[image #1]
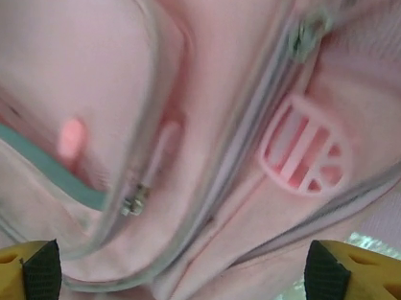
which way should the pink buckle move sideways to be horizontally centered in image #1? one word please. left
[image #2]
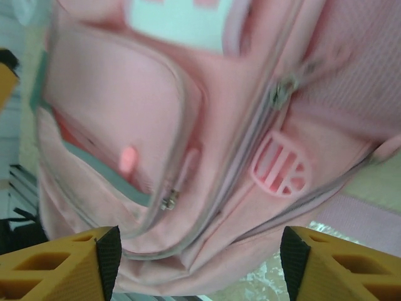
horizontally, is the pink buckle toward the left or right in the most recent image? right
